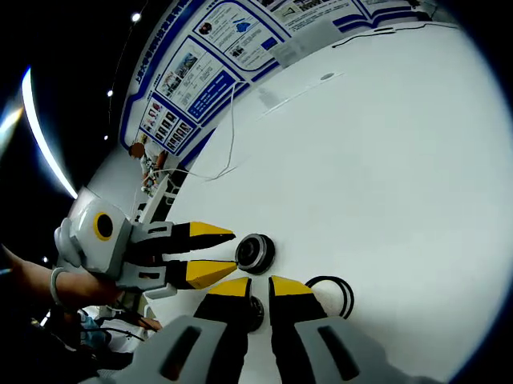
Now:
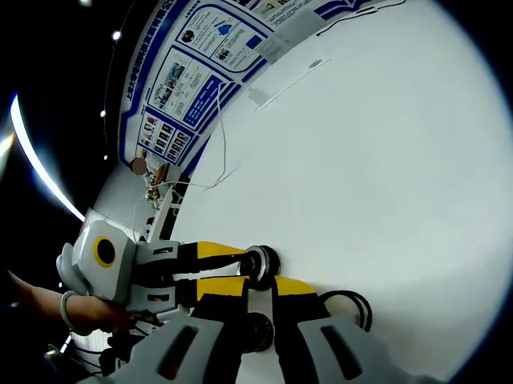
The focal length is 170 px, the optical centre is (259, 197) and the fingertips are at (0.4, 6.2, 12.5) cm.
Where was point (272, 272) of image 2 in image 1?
[268, 258]
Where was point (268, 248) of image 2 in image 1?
[266, 237]
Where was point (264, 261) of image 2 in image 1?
[262, 247]
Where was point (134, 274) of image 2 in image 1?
[127, 253]
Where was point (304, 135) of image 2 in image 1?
[309, 142]
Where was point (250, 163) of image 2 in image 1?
[255, 161]
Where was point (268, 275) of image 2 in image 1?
[263, 261]
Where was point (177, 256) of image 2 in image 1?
[171, 234]
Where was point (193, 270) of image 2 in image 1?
[184, 250]
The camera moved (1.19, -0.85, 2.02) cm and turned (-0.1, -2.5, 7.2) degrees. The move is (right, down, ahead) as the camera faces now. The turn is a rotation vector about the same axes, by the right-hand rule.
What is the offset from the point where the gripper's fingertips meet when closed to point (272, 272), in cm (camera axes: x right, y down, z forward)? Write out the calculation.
Same point in image 1: (268, 258)
Lens distortion: too large to triangulate
Estimated depth ≈ 13.6 cm
Right of the camera ≈ 1.1 cm
Down from the camera ≈ 6.4 cm
From the fingertips = (right, down, depth) − fingertips = (1.1, 6.4, 13.6) − (0.4, 6.2, 12.5) = (0.7, 0.2, 1.1) cm
Between the fingers? maybe
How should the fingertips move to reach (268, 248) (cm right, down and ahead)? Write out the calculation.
Same point in image 1: (266, 237)
Lens distortion: too large to triangulate
Estimated depth ≈ 15.4 cm
Right of the camera = (x − centre x) × depth / focal length = (268 − 259) × 15.4 / 170 = 0.8 cm
Down from the camera = (y − centre y) × depth / focal length = (248 − 197) × 15.4 / 170 = 4.6 cm
From the fingertips = (right, down, depth) − fingertips = (0.8, 4.6, 15.4) − (0.4, 6.2, 12.5) = (0.4, -1.6, 2.9) cm
Between the fingers? no
